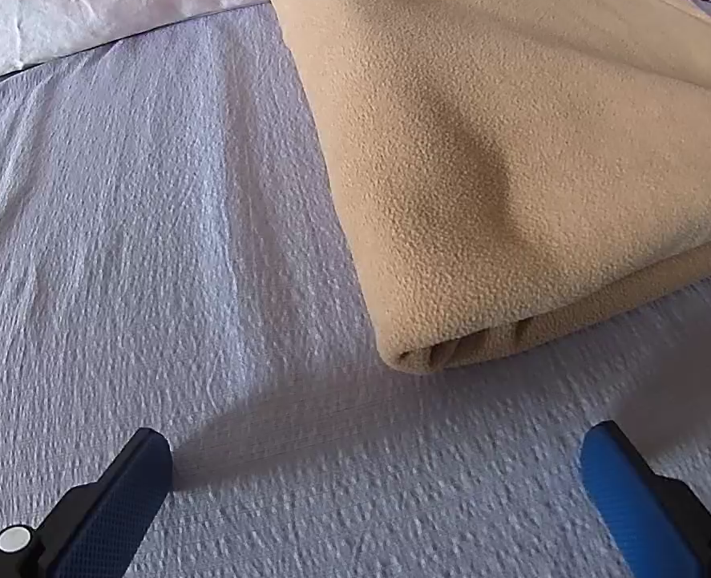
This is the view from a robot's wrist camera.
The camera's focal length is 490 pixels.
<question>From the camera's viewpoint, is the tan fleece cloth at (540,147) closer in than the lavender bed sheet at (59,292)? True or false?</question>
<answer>True</answer>
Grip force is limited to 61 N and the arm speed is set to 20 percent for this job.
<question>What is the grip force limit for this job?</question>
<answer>61 N</answer>
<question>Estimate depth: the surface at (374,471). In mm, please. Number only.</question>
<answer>106</answer>
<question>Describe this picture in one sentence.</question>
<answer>A folded tan fleece cloth lies on a wrinkled greyish-lavender fabric surface, with two blue and black gripper fingers at the bottom corners and some whitish material at the top left.</answer>
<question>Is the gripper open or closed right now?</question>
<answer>The gripper is open.</answer>
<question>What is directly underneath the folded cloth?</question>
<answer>A greyish-lavender sheet</answer>
